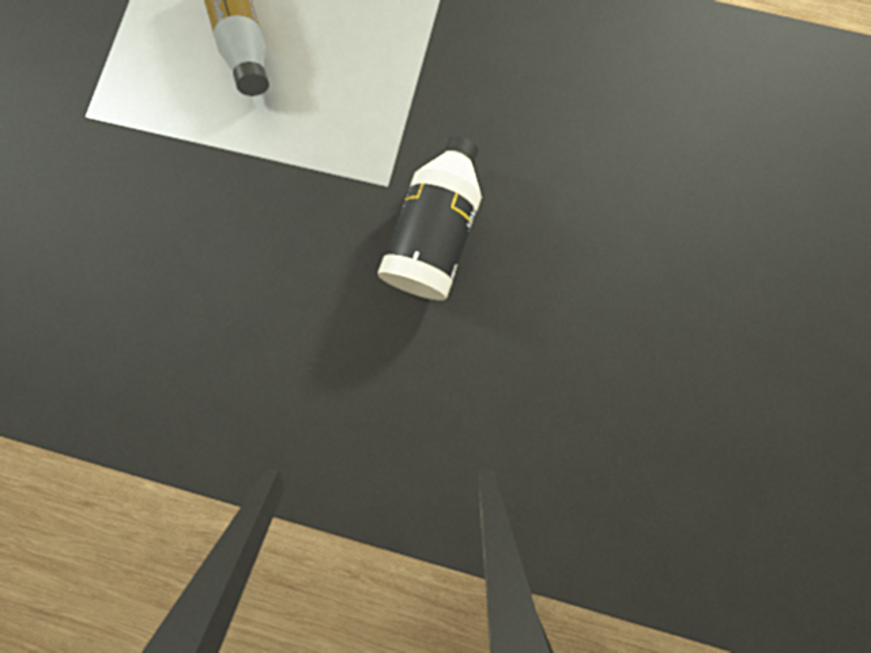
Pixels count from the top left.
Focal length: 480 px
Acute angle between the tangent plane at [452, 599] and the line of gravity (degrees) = 90
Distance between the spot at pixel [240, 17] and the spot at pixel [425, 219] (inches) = 10
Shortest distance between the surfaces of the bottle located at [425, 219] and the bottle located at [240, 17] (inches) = 7
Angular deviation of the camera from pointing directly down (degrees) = 8
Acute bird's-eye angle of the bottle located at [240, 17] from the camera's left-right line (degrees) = 72
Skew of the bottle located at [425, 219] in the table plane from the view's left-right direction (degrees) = 71
